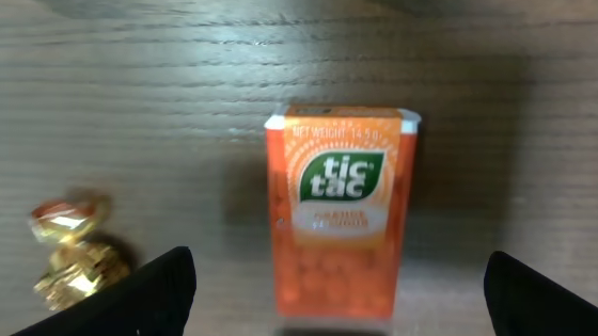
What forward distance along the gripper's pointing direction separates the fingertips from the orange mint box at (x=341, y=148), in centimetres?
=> 0.7 centimetres.
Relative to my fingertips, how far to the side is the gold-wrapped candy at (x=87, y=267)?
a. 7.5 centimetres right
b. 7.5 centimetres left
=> b
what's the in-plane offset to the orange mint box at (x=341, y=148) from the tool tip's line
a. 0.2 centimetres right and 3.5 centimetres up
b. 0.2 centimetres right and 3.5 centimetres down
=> a
